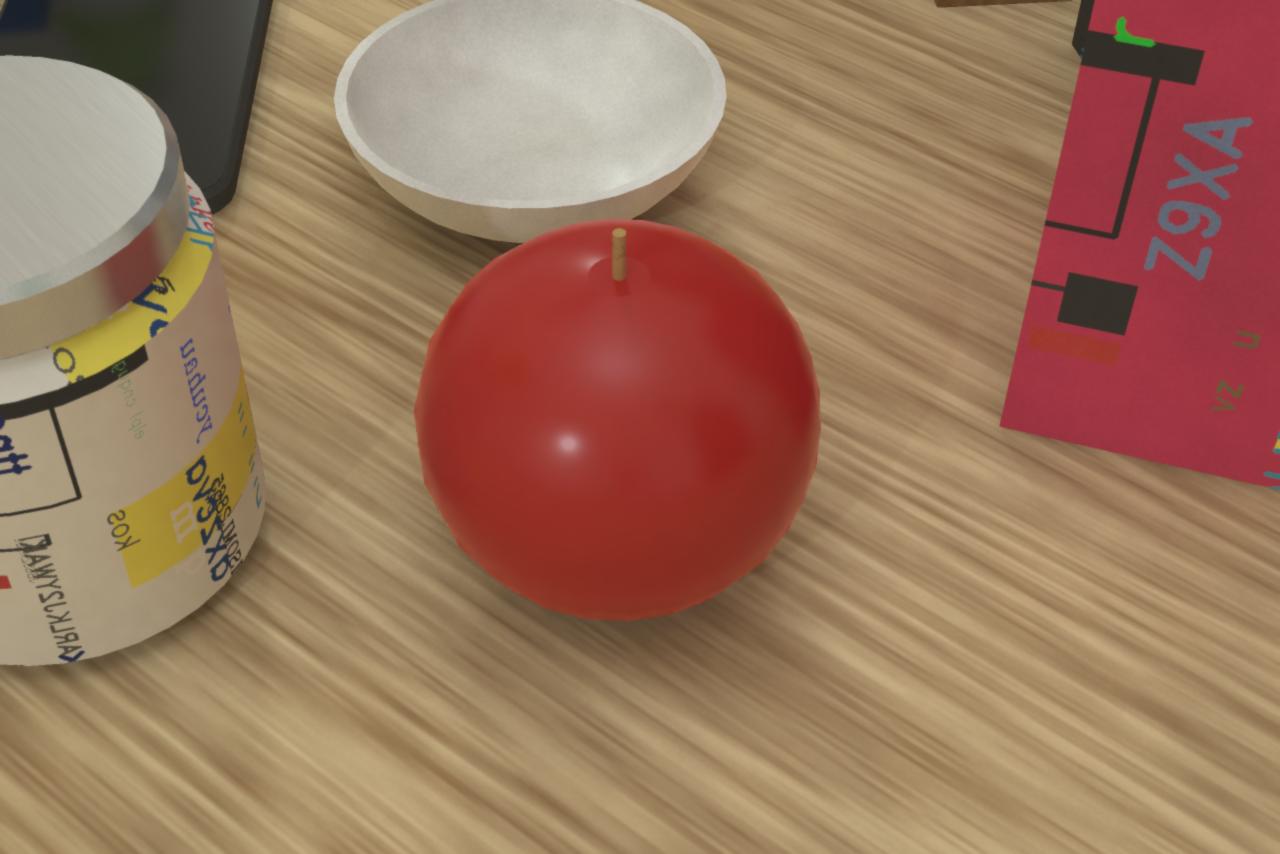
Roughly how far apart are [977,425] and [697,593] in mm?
101

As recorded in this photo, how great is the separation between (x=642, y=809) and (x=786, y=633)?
0.169 feet

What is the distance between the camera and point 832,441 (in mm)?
397

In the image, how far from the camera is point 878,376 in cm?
41.2

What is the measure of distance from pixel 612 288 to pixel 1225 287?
0.424 feet

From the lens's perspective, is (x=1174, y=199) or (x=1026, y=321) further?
(x=1026, y=321)

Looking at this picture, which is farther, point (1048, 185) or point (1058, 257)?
point (1048, 185)

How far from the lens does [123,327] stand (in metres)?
0.303

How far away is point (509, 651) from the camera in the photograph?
353mm

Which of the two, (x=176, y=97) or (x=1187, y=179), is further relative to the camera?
(x=176, y=97)

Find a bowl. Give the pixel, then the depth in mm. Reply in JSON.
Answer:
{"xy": [530, 111], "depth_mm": 479}

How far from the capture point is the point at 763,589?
1.200ft

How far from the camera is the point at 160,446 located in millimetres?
321

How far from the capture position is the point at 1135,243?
1.163 feet

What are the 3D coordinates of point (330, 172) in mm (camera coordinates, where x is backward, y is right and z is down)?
(-466, -83, -68)

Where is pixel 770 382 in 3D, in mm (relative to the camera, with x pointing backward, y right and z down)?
(-321, 24, -8)

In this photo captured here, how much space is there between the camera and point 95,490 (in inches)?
12.41

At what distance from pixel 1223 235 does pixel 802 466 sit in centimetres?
9.8
